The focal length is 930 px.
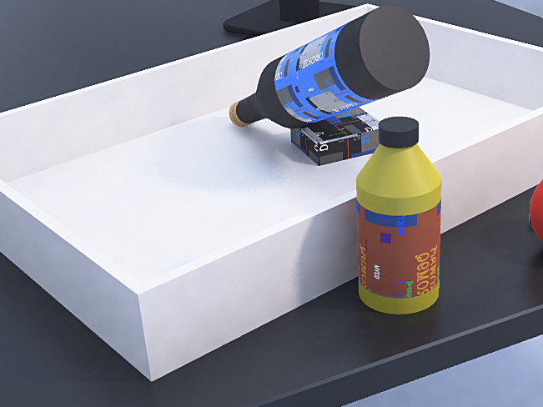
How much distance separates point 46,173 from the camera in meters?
1.000

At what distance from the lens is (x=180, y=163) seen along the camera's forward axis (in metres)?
0.999

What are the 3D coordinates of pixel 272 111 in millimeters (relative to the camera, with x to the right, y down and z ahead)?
(1, -94, 951)

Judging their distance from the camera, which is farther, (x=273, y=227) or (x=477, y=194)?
(x=477, y=194)

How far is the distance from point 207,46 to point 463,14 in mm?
397

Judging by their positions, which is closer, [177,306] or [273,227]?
[177,306]

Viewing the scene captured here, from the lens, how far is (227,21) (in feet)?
4.720

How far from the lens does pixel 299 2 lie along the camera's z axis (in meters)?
1.392

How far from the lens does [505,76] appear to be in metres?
1.083

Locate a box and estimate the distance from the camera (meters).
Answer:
[338, 137], 0.966 meters

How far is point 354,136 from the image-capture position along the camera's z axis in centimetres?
97.2

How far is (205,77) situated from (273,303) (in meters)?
0.445

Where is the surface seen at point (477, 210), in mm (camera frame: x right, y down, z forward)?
(191, 7, 860)

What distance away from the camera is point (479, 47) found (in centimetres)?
110.0

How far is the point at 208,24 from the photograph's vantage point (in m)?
1.464

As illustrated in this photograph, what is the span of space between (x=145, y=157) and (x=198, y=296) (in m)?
0.374

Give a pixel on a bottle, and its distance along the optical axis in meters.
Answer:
(339, 71), 0.831 meters

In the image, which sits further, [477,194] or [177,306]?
[477,194]

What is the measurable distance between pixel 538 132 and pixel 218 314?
1.240ft
